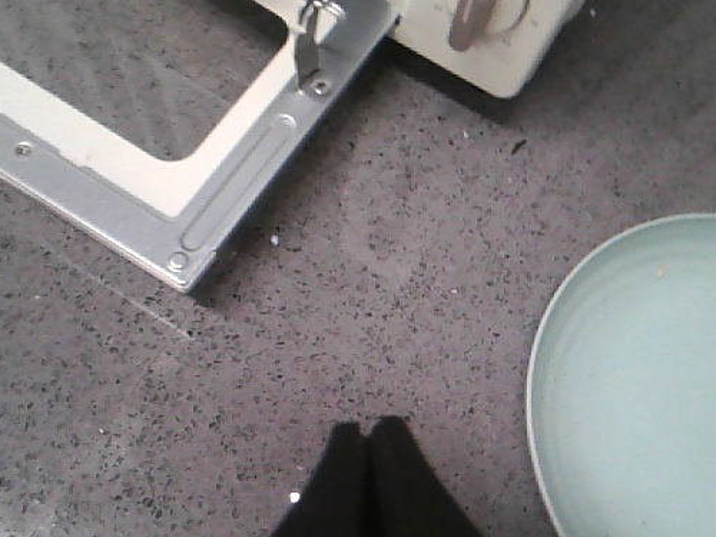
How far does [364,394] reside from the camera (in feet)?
0.956

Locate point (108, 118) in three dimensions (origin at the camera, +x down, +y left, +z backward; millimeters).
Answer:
(-69, 114, -328)

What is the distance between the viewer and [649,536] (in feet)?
0.919

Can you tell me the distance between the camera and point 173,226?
0.275 metres

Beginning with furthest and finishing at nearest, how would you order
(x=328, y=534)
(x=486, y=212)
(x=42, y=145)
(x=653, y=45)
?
(x=653, y=45) → (x=486, y=212) → (x=42, y=145) → (x=328, y=534)

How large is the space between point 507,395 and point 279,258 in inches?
4.58

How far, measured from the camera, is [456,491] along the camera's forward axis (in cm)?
28.0

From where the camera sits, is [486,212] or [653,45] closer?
[486,212]

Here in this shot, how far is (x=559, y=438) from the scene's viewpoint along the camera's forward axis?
29.0 centimetres

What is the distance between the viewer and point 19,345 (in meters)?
0.282

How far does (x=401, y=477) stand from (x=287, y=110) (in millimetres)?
230

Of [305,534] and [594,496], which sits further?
[594,496]

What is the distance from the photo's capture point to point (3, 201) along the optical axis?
0.306 metres

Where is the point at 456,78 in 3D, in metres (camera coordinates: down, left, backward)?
(-0.099, -0.051, -0.366)

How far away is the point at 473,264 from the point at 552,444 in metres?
0.087

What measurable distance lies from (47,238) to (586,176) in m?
0.253

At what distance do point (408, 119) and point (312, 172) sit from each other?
5.8cm

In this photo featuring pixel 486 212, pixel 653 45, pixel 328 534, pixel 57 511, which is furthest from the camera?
pixel 653 45

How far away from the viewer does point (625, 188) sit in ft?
1.155

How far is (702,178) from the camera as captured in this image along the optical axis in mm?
361

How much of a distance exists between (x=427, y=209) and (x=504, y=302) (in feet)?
0.187

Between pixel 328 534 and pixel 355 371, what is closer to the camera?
pixel 328 534

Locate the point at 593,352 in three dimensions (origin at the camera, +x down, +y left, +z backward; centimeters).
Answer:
(3.8, -10.5, -30.9)
